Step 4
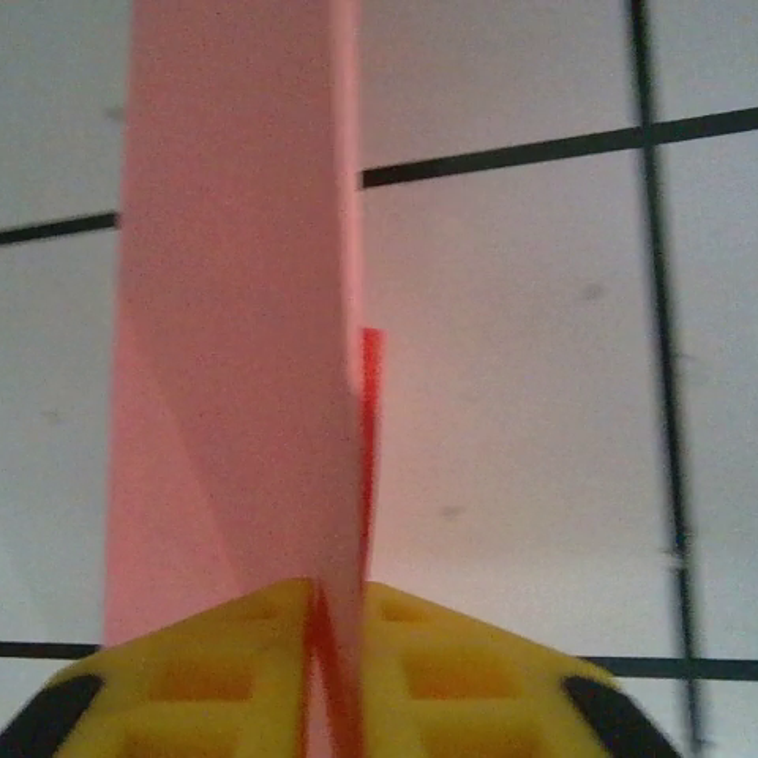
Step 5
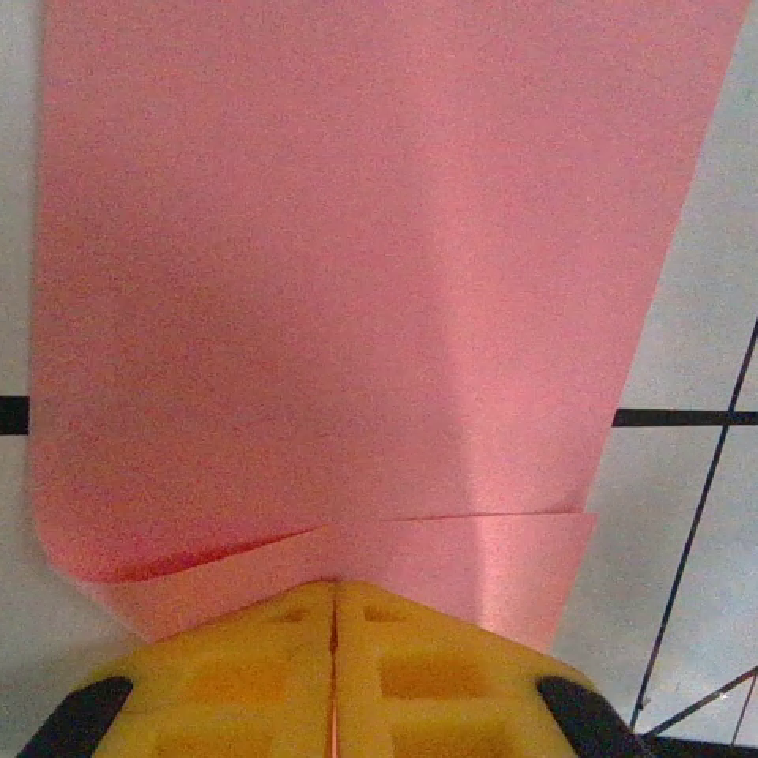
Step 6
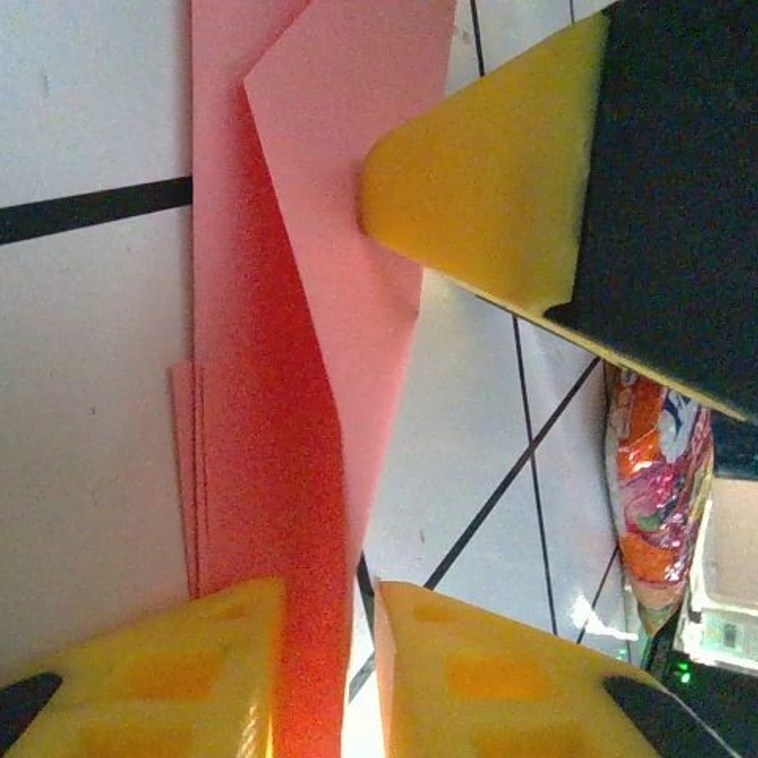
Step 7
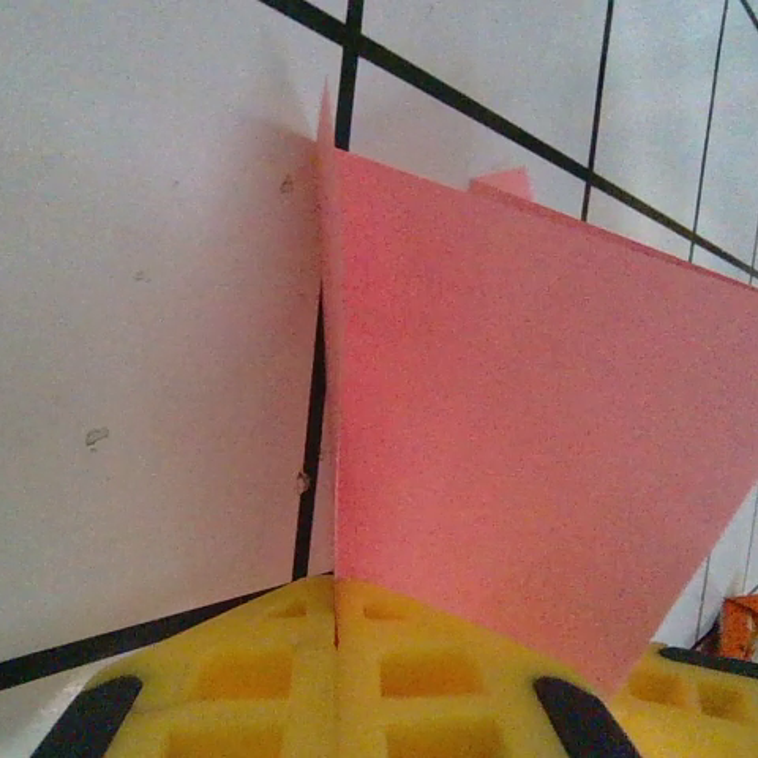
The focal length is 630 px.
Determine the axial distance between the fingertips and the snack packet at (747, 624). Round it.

19 centimetres.

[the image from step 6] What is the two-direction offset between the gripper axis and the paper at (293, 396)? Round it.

1 centimetre left, 2 centimetres up.

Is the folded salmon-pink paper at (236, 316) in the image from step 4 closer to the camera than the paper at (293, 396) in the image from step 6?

No.

